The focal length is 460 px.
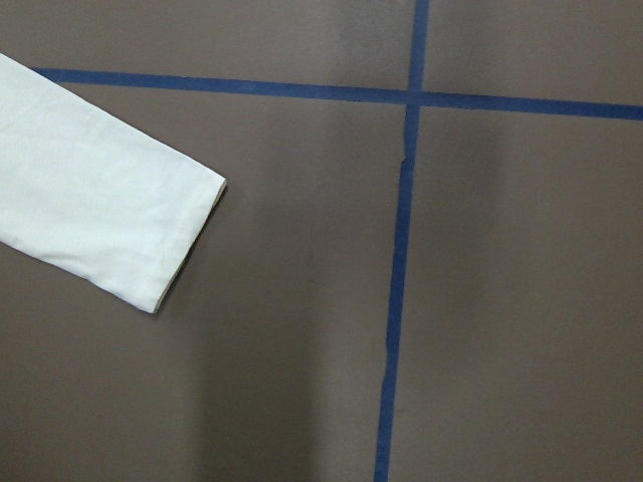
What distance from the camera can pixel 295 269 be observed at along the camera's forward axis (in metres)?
0.34

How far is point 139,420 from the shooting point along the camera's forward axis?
1.156 ft

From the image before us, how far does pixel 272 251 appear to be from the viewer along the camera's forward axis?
1.134ft

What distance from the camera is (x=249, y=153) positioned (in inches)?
13.63

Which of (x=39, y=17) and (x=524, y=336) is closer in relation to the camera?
(x=524, y=336)

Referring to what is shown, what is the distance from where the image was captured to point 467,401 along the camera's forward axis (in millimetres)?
335

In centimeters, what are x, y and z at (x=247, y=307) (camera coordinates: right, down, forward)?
(-5.6, 5.1, 34.7)

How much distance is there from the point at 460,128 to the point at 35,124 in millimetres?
321

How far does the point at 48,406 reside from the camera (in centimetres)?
35.8

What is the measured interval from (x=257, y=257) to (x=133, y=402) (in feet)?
0.48

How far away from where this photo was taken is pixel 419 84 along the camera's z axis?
1.097 feet

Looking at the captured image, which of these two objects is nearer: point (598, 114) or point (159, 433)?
point (598, 114)

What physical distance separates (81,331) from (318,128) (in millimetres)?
239

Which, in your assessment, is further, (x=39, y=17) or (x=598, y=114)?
(x=39, y=17)

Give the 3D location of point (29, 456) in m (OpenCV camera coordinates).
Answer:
(-0.228, 0.169, 0.359)

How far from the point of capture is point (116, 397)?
354mm

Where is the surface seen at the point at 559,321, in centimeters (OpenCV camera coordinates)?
(16.8, 5.9, 33.0)

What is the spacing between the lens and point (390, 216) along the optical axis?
0.34 metres

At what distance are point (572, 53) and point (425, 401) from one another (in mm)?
268

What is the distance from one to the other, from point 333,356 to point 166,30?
27.5 centimetres

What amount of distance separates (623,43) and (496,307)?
20.5 centimetres
